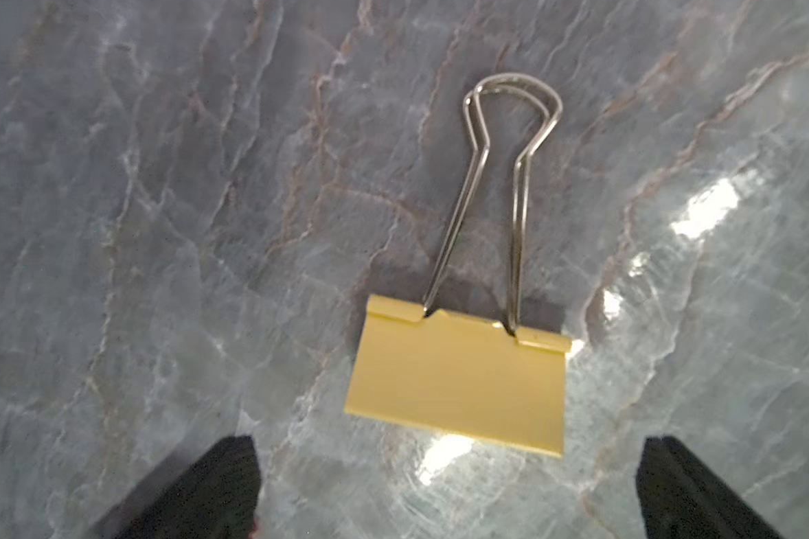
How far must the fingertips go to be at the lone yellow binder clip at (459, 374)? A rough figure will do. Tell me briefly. The separation between the fingertips and the lone yellow binder clip at (459, 374) measures 19 millimeters.
